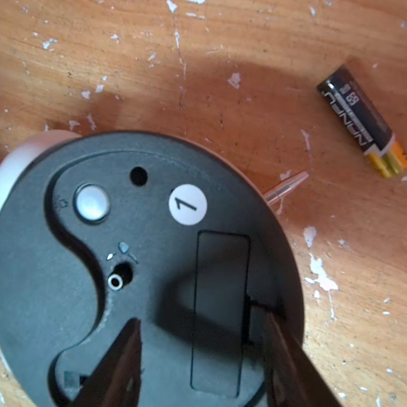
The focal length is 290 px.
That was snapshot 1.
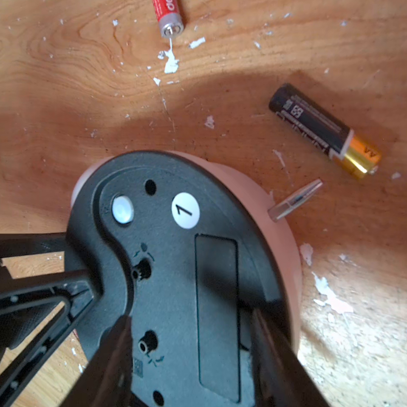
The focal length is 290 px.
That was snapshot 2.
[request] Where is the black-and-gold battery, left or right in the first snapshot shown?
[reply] right
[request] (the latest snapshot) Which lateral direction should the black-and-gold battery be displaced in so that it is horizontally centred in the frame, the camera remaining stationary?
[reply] left
